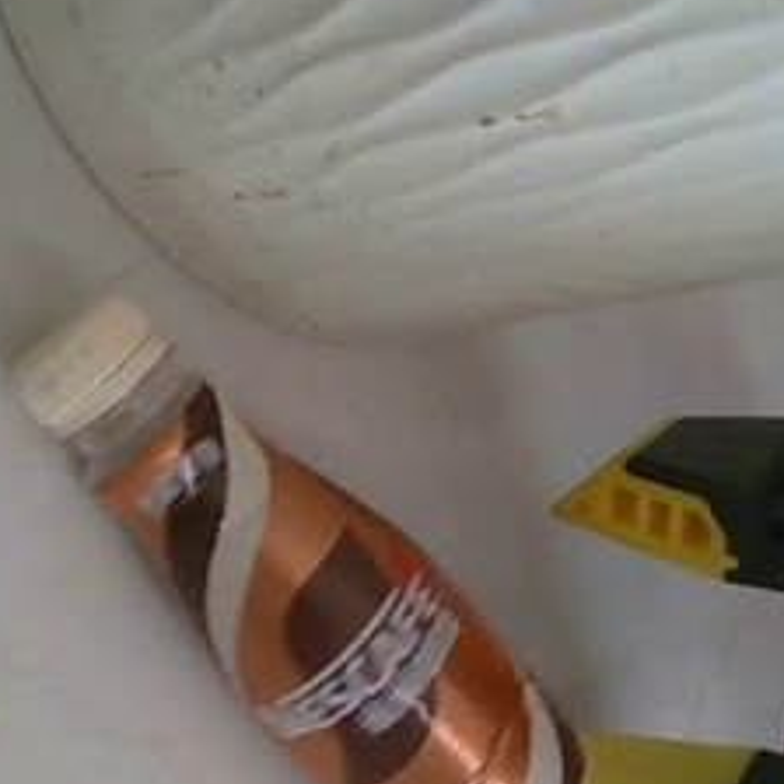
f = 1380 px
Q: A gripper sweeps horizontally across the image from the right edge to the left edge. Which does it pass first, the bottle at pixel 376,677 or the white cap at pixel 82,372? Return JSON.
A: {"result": "the bottle"}
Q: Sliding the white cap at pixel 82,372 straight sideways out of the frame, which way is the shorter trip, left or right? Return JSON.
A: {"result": "left"}
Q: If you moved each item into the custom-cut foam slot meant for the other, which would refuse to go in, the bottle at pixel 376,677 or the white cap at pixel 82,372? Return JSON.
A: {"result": "the bottle"}
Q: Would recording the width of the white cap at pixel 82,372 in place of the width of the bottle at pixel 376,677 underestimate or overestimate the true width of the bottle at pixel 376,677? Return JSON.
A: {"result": "underestimate"}
